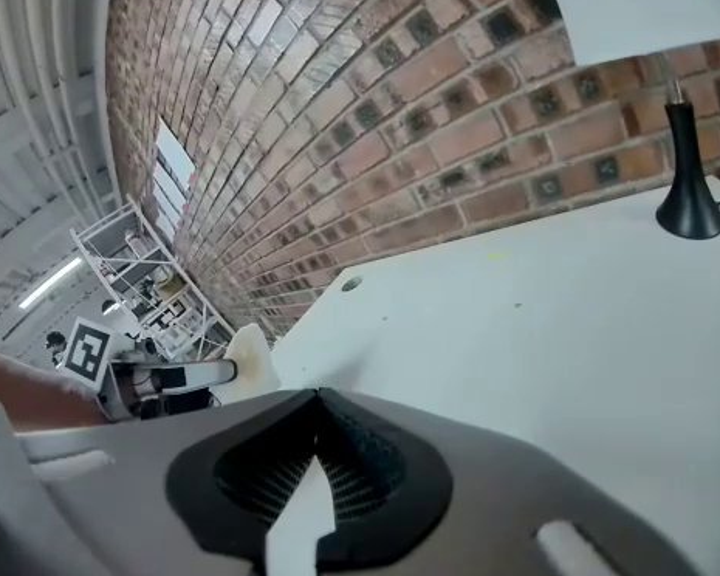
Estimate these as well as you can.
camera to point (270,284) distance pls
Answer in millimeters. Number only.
1006
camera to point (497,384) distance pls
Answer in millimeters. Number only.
197
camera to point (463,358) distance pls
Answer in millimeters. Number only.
241
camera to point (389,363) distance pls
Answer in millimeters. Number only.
291
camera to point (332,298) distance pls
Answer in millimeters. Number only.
552
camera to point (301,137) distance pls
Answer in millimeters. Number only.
458
